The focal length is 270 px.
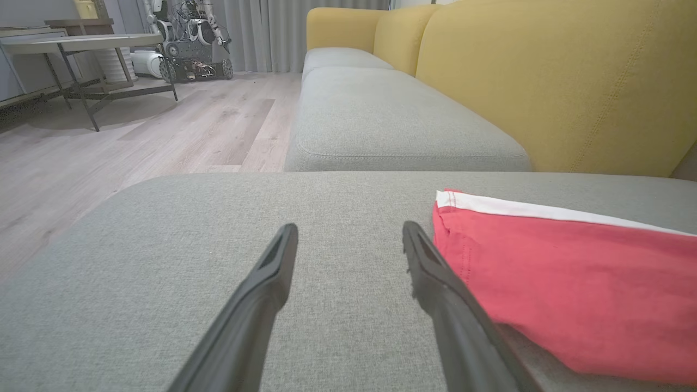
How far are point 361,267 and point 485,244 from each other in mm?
104

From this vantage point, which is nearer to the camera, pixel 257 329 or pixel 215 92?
pixel 257 329

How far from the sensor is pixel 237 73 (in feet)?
10.242

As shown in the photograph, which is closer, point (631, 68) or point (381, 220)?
point (381, 220)

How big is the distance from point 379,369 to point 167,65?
126.17 inches

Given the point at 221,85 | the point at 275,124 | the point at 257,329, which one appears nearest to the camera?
the point at 257,329

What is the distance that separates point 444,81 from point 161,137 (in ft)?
4.778

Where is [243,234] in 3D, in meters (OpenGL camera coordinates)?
(-0.103, -0.027, -0.259)

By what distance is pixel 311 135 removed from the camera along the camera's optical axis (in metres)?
0.583

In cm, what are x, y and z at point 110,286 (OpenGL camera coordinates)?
(-19.4, -6.5, -20.8)

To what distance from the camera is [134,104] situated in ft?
6.217

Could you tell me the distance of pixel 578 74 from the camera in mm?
522

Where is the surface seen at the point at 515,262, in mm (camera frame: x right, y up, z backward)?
(131, -43, -206)

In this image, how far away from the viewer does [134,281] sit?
21.2 centimetres

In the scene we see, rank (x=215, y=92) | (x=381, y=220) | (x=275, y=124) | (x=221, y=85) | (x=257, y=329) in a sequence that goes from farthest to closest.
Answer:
(x=221, y=85) → (x=215, y=92) → (x=275, y=124) → (x=381, y=220) → (x=257, y=329)

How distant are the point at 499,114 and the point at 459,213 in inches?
25.70

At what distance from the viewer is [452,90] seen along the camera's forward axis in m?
1.030

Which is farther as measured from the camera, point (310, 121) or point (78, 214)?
point (78, 214)

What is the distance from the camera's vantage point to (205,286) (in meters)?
0.208

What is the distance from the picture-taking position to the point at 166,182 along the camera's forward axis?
363 millimetres

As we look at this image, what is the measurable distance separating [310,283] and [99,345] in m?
0.146

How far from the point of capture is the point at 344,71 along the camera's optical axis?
1204 millimetres

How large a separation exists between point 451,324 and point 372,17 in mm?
2831
